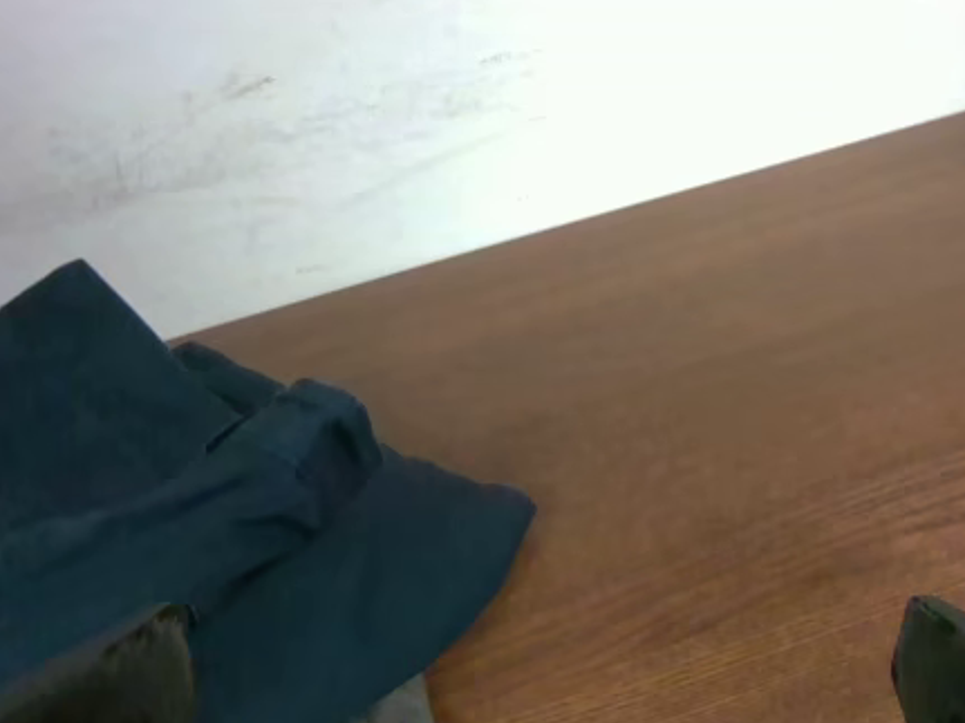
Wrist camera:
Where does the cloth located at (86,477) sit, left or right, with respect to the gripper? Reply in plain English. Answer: Hmm, left.
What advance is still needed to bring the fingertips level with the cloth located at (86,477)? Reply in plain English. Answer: The cloth located at (86,477) is 0.162 meters ahead.
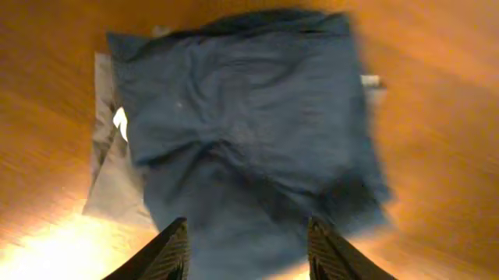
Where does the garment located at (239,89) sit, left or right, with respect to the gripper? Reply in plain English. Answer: Hmm, left.
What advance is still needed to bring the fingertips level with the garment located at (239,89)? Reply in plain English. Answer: The garment located at (239,89) is 0.164 meters ahead.
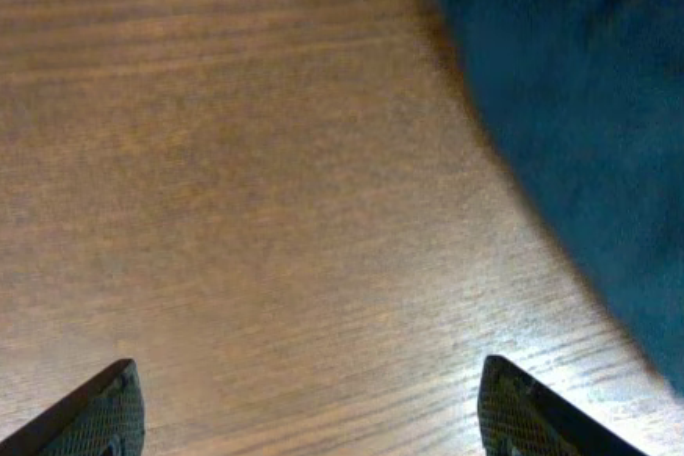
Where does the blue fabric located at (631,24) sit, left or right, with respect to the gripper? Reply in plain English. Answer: Hmm, right.
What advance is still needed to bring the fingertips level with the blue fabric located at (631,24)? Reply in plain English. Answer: The blue fabric located at (631,24) is 0.117 meters ahead.
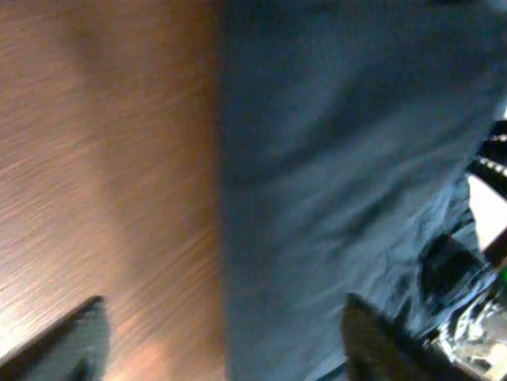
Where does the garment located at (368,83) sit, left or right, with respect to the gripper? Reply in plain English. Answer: Hmm, right.
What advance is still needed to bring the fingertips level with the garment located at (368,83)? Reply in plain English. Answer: The garment located at (368,83) is 0.111 meters ahead.
